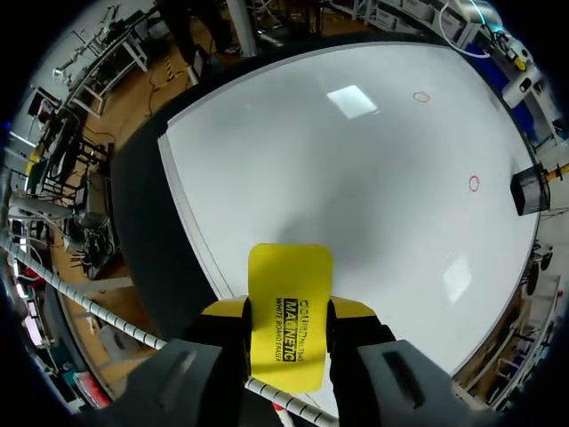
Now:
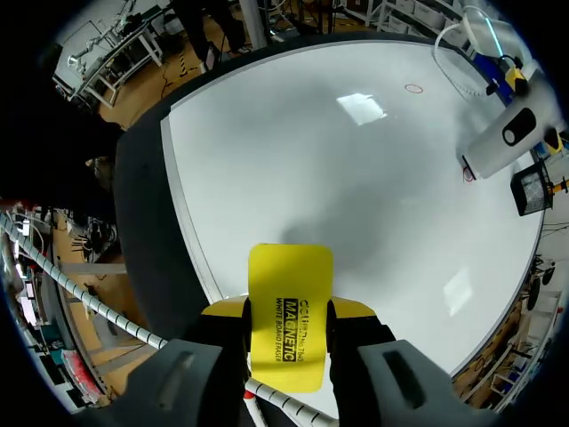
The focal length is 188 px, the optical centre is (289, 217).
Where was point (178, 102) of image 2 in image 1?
[175, 117]
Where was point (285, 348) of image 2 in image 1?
moved
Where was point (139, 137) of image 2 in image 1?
[135, 157]
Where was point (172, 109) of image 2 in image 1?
[169, 125]
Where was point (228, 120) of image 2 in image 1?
[237, 139]
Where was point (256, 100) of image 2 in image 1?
[265, 114]
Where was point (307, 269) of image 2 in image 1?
moved
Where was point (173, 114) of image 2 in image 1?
[171, 130]
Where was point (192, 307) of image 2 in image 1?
hidden
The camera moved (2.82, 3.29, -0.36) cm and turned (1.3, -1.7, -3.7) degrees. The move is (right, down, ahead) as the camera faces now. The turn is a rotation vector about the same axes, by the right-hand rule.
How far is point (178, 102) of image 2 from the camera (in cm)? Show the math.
Match in image 1: (175, 117)
Lens distortion: too large to triangulate
Estimated depth ≈ 22.6 cm
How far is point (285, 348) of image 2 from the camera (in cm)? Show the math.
Match in image 1: it moved, so can't triangulate
Estimated depth ≈ 8.7 cm
